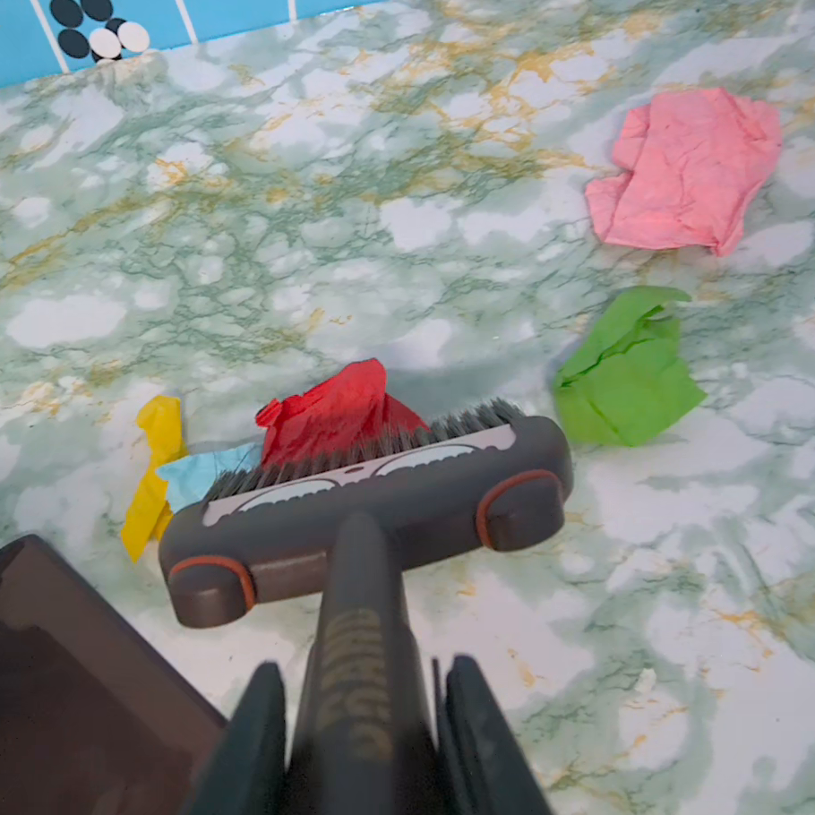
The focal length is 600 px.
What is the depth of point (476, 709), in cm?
7.9
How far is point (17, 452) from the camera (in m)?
0.364
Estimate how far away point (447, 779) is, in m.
0.076
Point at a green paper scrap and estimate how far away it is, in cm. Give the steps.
Pixel: (626, 390)
Endpoints: (615, 296), (637, 444)
Span in pixels = √((637 - 615)² + (444 - 296)²) = 150 px
Actual span ≈ 7.9 cm
Distance = focal length · actual span / span in pixels = 600 · 7.9 / 150 = 31.6 cm
